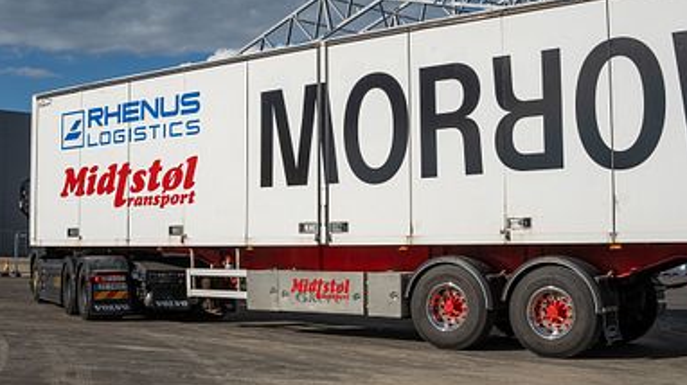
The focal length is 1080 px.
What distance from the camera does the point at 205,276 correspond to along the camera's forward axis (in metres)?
18.1

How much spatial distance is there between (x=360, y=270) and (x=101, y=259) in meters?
5.72

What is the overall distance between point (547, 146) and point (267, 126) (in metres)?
4.78

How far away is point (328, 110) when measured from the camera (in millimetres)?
16000

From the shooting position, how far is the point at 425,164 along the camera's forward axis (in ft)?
49.0

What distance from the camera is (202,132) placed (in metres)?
17.8

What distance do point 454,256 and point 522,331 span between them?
1.46 metres

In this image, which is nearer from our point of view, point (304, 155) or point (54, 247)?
point (304, 155)

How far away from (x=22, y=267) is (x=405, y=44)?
32095 millimetres

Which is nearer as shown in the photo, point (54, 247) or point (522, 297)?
point (522, 297)

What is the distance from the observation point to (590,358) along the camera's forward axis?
46.1 feet

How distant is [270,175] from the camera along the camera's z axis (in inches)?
661

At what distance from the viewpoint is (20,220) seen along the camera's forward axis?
66273 millimetres

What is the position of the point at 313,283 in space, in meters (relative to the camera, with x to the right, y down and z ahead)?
(-0.45, 1.36, 16.43)

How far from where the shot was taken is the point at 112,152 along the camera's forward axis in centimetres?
1978

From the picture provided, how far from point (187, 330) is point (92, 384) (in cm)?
667

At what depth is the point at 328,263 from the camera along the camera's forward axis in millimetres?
16621

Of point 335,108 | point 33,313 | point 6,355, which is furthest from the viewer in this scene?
point 33,313

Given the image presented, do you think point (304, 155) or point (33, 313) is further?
point (33, 313)

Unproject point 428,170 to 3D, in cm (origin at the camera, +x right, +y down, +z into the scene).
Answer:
(116, -31, 1489)

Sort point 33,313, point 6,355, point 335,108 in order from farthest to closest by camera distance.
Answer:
point 33,313, point 335,108, point 6,355

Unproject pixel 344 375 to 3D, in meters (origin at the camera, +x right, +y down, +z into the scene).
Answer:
(0.00, 2.01, 12.15)

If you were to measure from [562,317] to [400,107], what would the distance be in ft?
11.9
